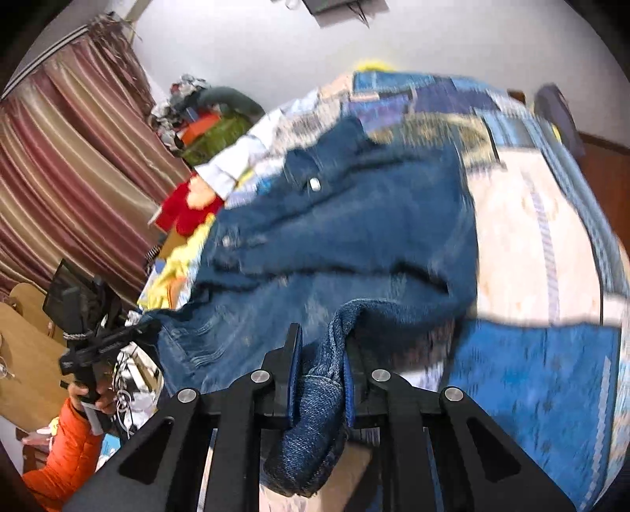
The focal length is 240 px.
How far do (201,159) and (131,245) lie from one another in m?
0.828

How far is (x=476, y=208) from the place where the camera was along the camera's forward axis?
0.253 m

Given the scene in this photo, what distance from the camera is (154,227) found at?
1.127 m

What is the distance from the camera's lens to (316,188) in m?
0.423

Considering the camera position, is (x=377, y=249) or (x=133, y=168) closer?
(x=377, y=249)

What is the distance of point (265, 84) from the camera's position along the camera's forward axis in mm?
1339

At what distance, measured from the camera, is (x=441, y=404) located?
0.063 metres

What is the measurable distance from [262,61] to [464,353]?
6.030 feet

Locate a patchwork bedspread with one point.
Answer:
(532, 243)

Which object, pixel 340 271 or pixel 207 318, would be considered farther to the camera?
pixel 207 318

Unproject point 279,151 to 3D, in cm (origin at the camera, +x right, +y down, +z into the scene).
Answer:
(-11.2, -32.8, 63.7)

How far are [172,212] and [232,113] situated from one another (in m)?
1.218

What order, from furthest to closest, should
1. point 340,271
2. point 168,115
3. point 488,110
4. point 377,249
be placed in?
1. point 168,115
2. point 488,110
3. point 340,271
4. point 377,249

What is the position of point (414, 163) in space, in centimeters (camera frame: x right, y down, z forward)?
(13.3, -14.1, 29.5)

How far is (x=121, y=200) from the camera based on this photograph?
1.297 metres

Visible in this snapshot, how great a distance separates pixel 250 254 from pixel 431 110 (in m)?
0.463

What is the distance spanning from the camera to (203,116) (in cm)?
131.7

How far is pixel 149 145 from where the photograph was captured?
1398 millimetres
